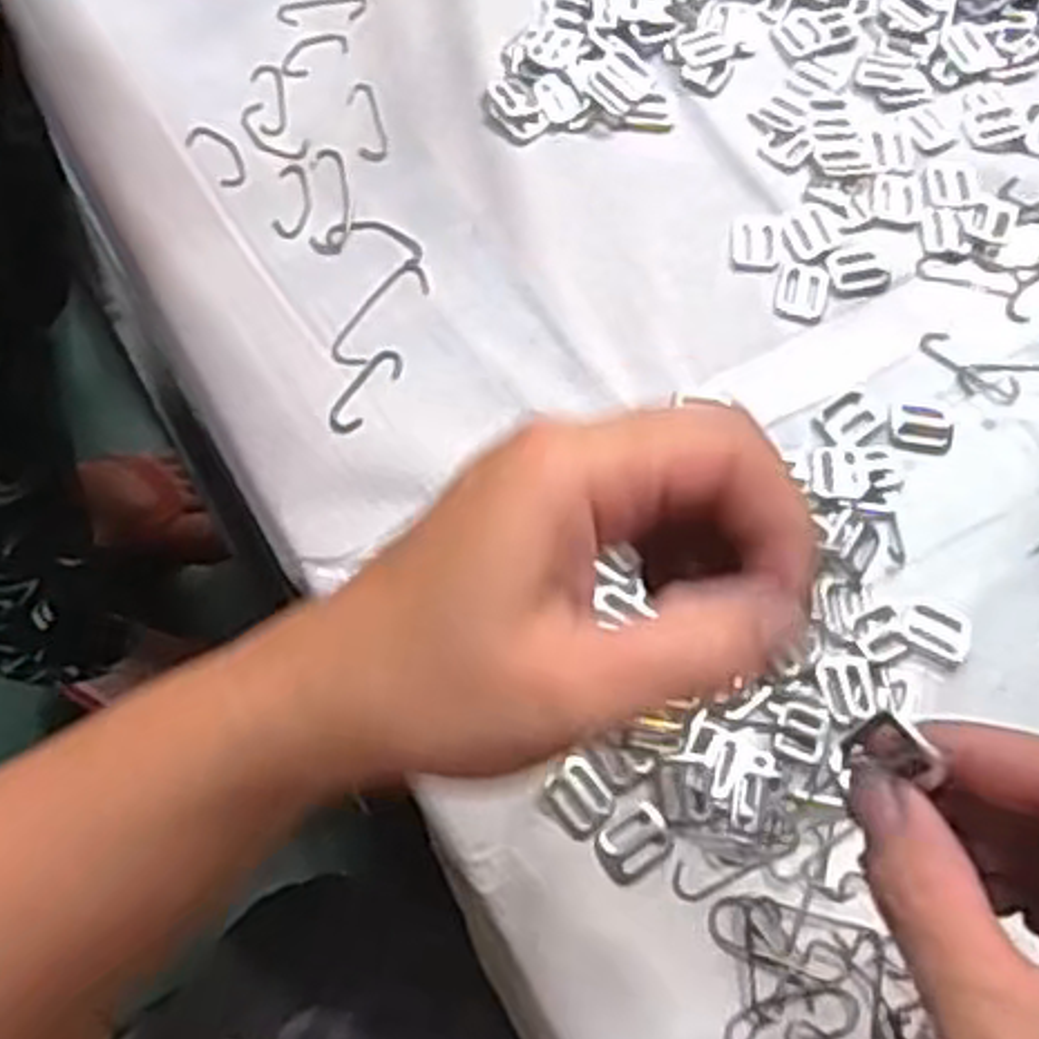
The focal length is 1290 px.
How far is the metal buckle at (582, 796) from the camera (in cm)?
42.5
